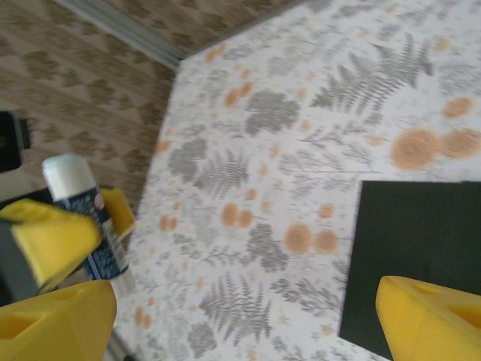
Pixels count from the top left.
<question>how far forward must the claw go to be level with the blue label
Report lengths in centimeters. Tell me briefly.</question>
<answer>Looks like 7.0 centimetres.</answer>
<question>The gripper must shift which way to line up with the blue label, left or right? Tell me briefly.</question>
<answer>My answer: left.</answer>
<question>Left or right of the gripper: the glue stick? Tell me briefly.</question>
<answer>Left, I think.</answer>
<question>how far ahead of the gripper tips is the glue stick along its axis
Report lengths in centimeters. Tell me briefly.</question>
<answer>8.0 centimetres forward.</answer>
